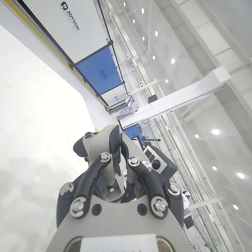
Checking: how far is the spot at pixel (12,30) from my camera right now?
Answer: About 110.4 centimetres
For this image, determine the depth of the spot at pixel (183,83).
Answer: About 357.9 centimetres
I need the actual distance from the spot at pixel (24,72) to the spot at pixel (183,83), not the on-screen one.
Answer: About 405.0 centimetres
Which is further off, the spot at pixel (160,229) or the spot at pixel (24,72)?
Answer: The spot at pixel (24,72)
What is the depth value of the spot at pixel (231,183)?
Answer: About 315.6 centimetres
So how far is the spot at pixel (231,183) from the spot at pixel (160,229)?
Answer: About 463.0 centimetres
